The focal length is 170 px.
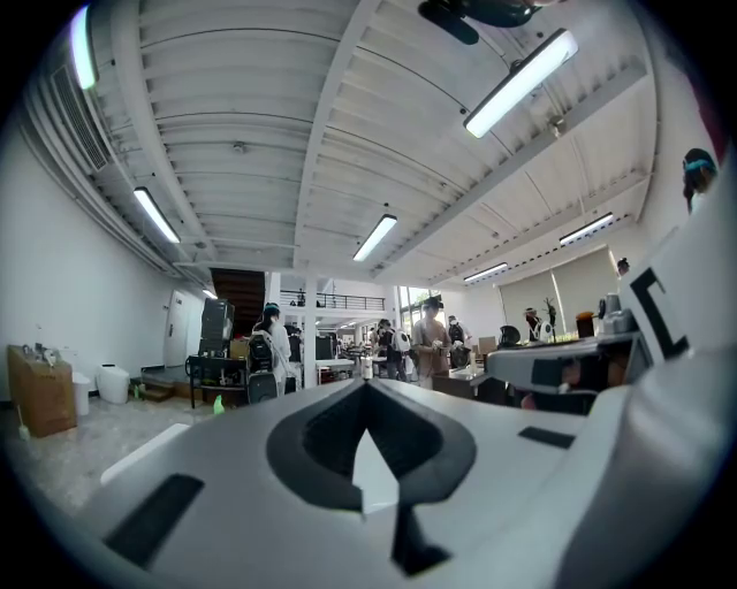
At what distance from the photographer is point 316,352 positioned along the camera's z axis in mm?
3440

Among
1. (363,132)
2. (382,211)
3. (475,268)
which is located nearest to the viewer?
(363,132)

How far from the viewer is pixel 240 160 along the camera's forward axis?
1.296 m

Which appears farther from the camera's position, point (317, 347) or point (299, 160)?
point (317, 347)

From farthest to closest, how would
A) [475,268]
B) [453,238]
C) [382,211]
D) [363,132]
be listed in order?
1. [475,268]
2. [453,238]
3. [382,211]
4. [363,132]

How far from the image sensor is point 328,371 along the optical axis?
3459 millimetres

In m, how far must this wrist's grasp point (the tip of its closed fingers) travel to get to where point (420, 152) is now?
2.142

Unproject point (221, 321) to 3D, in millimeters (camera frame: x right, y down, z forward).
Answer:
(-2929, 543, 2832)

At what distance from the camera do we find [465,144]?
132.8 cm

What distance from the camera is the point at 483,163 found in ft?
5.004

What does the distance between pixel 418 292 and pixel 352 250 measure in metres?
2.408

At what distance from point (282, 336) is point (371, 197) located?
205.4 centimetres

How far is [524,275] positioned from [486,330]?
1.933 meters

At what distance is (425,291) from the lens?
480.4cm

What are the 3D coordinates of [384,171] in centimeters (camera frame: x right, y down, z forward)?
(17.6, -140.3, 173.6)

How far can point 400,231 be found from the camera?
2.843m

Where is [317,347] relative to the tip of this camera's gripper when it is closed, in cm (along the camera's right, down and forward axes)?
(-109.3, 108.3, 338.4)

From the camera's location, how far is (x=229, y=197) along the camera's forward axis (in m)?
1.701

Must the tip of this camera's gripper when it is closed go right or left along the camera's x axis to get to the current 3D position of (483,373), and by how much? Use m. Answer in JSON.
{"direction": "right", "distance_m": 1.109}

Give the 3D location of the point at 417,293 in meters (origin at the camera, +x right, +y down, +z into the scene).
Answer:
(1.378, -0.013, 4.785)

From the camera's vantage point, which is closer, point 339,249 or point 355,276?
point 339,249

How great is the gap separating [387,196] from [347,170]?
63.7 cm

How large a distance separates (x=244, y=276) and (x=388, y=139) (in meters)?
4.014

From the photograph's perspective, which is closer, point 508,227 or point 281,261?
point 508,227

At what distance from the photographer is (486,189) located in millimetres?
1725

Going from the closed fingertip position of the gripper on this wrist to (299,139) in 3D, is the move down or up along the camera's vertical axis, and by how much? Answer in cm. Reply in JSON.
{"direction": "up", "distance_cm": 153.2}

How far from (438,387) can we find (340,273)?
3137mm
